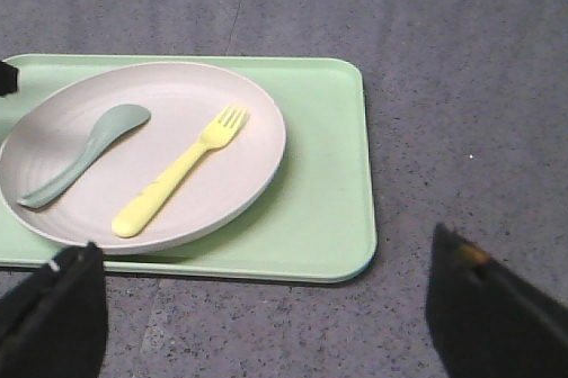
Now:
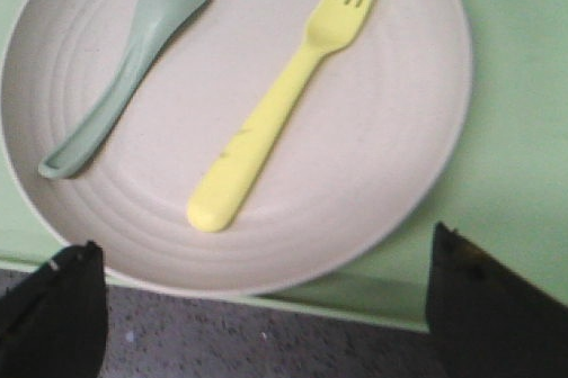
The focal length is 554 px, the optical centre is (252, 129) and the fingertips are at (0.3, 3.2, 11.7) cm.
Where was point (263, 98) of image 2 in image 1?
[168, 167]
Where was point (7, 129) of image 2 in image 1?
[1, 177]
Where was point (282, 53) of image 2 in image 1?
[183, 149]
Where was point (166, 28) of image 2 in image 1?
[112, 135]
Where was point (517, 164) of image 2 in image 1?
[316, 203]
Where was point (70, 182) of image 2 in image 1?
[34, 214]
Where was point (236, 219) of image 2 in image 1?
[144, 230]
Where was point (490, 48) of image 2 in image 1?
[306, 151]
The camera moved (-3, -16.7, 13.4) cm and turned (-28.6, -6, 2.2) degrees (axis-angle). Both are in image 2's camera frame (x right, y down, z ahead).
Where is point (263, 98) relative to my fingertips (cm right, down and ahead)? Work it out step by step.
Same point in image 1: (168, 167)
Lens distortion: small
With the camera's turn undone = (168, 167) rotated by (28.6, 6, -2.2) degrees = (219, -122)
Disparity in y = -122 - 98 = -220 px
Pixels from centre = -122 - 129 = -251 px
Depth = (focal length · move down - pixels from centre · move ahead) / disparity = (554 · (-16.7) - (-251) · 13.4) / (-220) = (-9251.8 - (-3363.4)) / (-220) = -5888.4 / (-220) = 26.8 cm
Right of the camera = (x - centre x) · depth / focal length = (263 - 252) · 26.8 / 554 = 0.5 cm
Down from the camera = (y - centre y) · depth / focal length = (98 - 129) · 26.8 / 554 = -1.5 cm
From the fingertips = (right, down, depth) - fingertips = (0.5, -1.5, 26.8) - (0.3, 3.2, 11.7) = (0.2, -4.7, 15.1) cm
Between the fingers? no
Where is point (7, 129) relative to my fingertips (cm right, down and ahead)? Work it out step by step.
Same point in image 1: (1, 177)
Lens distortion: small
With the camera's turn undone = (1, 177) rotated by (28.6, 6, -2.2) degrees = (48, -100)
Disparity in y = -100 - 129 = -229 px
Pixels from centre = -100 - 129 = -229 px
Depth = (focal length · move down - pixels from centre · move ahead) / disparity = (554 · (-16.7) - (-229) · 13.4) / (-229) = (-9251.8 - (-3068.6)) / (-229) = -6183.2 / (-229) = 27.0 cm
Right of the camera = (x - centre x) · depth / focal length = (7 - 252) · 27.0 / 554 = -11.9 cm
Down from the camera = (y - centre y) · depth / focal length = (129 - 129) · 27.0 / 554 = 0.0 cm
From the fingertips = (right, down, depth) - fingertips = (-11.9, 0.0, 27.0) - (0.3, 3.2, 11.7) = (-12.2, -3.2, 15.3) cm
Between the fingers? no
